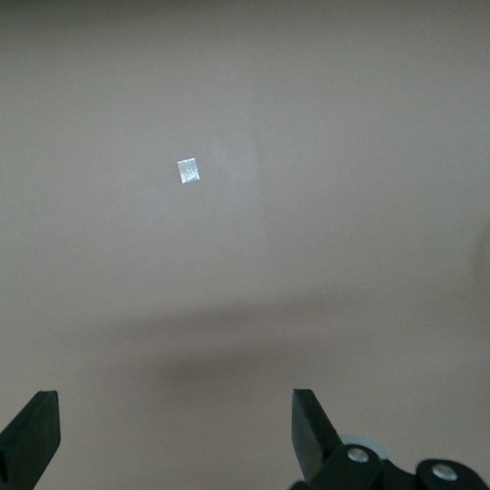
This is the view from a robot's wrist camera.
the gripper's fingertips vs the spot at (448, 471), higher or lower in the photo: Higher.
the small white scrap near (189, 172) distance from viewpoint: 526 mm.
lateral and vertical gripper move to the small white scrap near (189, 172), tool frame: Left: 5 mm and up: 133 mm.
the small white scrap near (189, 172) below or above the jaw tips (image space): Above.
